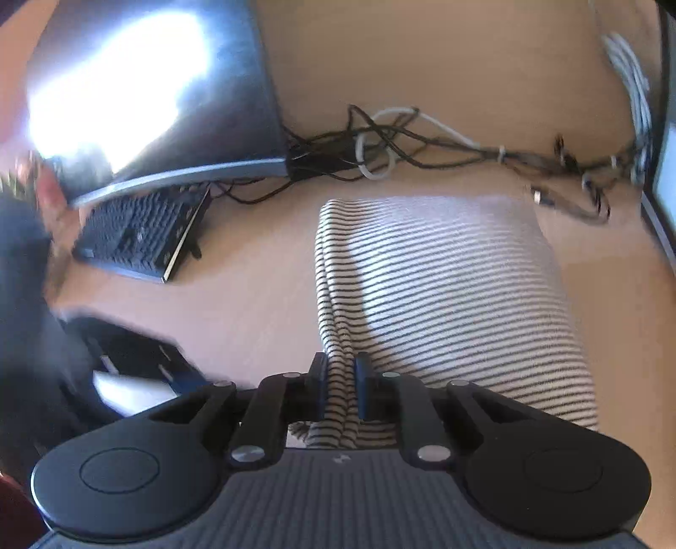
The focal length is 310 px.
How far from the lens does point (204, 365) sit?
9.20 inches

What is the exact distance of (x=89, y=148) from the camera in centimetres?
33.8

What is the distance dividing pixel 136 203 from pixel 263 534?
0.518 meters

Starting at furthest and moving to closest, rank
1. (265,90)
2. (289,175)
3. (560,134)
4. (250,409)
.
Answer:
(560,134) > (289,175) > (265,90) > (250,409)

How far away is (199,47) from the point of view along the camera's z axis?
0.185 m

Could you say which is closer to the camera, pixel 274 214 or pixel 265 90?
pixel 265 90

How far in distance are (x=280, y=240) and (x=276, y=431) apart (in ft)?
0.917

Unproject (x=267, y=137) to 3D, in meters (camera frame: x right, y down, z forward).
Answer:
(-0.060, -0.121, 0.225)

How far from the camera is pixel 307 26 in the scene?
29.6 cm

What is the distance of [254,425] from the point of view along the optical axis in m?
0.065

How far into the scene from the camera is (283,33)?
1.018 ft

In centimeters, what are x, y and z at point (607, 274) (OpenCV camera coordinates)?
(22.1, -1.3, 19.6)

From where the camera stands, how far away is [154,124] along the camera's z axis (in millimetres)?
263

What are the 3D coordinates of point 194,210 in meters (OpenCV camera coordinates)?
(-0.189, -0.102, 0.363)

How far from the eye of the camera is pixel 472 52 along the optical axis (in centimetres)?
26.0

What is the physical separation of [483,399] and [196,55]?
0.303m

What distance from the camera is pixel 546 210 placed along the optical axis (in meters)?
0.263

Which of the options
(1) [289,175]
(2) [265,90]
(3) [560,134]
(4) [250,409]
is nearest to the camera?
(4) [250,409]

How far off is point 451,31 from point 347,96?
16.7 centimetres

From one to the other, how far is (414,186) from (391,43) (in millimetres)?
184

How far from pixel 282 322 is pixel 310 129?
314mm

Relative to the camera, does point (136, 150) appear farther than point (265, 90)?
Yes
